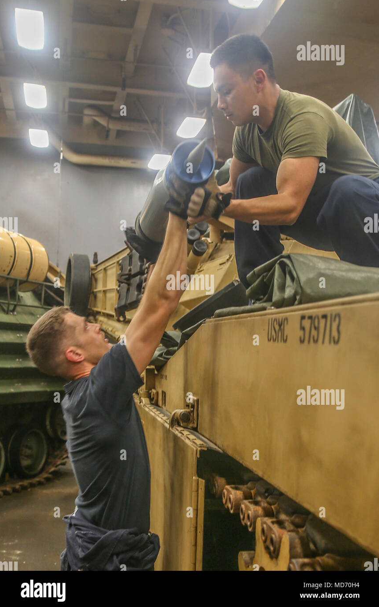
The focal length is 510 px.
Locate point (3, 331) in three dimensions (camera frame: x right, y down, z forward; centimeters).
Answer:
(-246, 37, 667)

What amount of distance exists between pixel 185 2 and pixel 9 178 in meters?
7.15

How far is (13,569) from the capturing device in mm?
4130

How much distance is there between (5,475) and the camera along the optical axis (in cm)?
651

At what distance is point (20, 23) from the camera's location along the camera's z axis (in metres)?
7.94

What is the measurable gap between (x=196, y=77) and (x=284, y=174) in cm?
742

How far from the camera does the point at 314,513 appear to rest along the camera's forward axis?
3.90 feet

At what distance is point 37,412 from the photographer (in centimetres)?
704

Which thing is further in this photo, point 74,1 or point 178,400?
point 74,1

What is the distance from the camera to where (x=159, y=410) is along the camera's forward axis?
10.3 ft

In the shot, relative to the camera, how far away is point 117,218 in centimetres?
1335

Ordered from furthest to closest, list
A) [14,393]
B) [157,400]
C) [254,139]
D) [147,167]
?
[147,167], [14,393], [157,400], [254,139]

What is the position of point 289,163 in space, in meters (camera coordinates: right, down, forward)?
(0.37, -0.52, 1.88)

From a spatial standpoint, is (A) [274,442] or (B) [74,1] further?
(B) [74,1]

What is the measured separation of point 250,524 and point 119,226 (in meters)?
12.2

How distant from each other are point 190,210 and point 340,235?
0.65 meters

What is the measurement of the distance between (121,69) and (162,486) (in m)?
9.33

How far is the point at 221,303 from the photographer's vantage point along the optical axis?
2.63 metres

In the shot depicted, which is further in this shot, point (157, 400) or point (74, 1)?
point (74, 1)

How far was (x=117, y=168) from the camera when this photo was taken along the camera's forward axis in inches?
533

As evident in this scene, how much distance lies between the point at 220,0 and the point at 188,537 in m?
7.62

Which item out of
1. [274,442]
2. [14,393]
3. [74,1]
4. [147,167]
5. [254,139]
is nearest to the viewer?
[274,442]

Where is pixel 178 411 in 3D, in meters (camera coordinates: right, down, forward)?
(-0.05, 0.50, 2.35)
